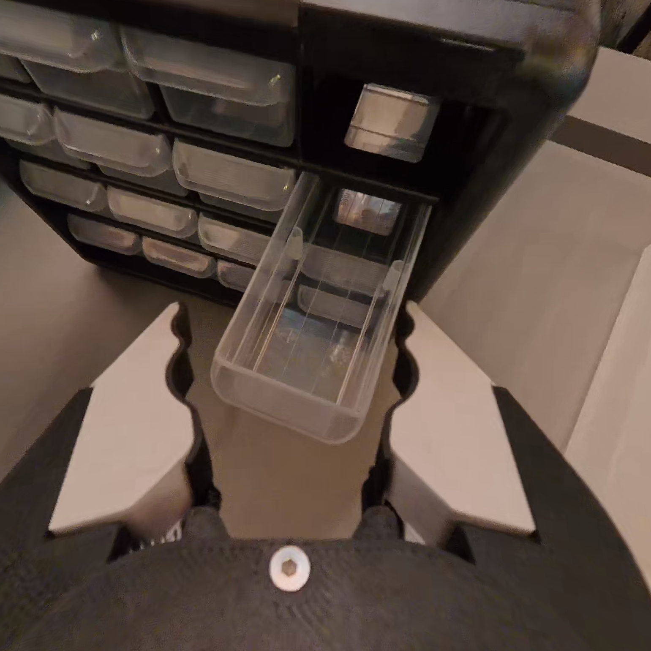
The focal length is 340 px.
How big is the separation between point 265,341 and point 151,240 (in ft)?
0.471

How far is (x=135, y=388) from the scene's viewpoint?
8.1cm

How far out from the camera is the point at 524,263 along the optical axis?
0.322 metres

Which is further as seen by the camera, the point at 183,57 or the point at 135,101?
the point at 135,101

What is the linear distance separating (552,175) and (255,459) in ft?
1.274

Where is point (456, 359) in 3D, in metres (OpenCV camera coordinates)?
(0.037, 0.010, 0.102)

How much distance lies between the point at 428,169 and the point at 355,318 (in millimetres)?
89

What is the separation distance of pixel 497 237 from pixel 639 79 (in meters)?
0.300

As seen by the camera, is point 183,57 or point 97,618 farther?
point 183,57

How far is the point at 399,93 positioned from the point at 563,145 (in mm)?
349

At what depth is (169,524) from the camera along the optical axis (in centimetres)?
6.5

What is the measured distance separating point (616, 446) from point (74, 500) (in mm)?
270

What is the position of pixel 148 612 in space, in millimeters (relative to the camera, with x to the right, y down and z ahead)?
(-23, 38, 42)

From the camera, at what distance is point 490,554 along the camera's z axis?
2.24 inches

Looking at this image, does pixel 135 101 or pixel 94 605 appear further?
pixel 135 101

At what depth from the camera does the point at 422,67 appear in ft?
0.283

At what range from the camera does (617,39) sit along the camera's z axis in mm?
1644

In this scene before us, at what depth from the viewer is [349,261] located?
17.0cm

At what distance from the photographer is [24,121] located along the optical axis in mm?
147

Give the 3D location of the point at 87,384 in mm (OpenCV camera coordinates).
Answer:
(-186, 46, 246)

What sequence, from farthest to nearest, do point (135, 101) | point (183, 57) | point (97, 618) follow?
1. point (135, 101)
2. point (183, 57)
3. point (97, 618)

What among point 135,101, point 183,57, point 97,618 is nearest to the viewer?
point 97,618

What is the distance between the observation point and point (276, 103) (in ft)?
0.362
